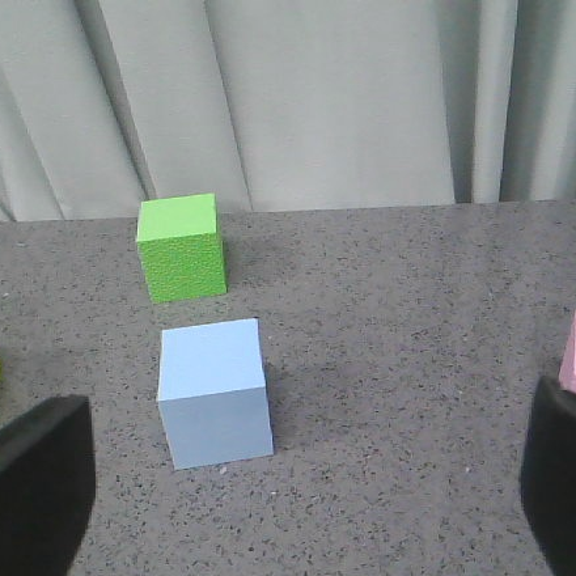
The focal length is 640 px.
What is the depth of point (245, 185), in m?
0.615
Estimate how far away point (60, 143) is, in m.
0.580
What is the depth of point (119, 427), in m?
0.417
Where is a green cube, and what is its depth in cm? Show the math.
Location: (178, 236)
Endpoints: (173, 197), (186, 297)
Span in pixels = sqrt((186 - 173)^2 + (297 - 197)^2) = 101 px
Actual span ≈ 8.2 cm
Depth = focal length * actual span / span in pixels = 640 * 8.2 / 101 = 52.0 cm
